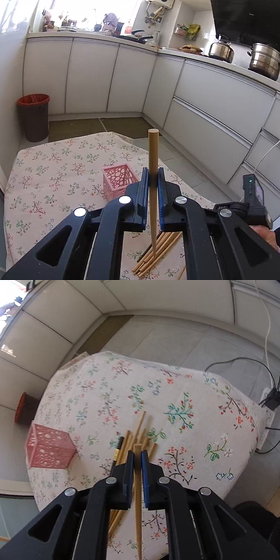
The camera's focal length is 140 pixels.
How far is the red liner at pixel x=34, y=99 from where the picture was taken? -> 858mm
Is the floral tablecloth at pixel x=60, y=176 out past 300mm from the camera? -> Yes
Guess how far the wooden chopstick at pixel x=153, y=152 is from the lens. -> 114mm
